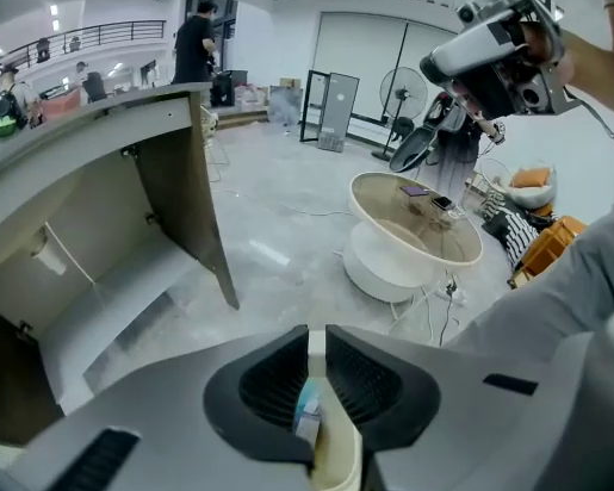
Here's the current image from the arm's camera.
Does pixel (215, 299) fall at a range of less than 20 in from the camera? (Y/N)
N

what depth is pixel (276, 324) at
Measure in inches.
28.3

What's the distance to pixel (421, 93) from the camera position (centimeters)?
191.6

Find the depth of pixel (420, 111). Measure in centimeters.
210.6

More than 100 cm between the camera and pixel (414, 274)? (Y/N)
N

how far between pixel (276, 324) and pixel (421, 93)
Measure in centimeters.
348.0

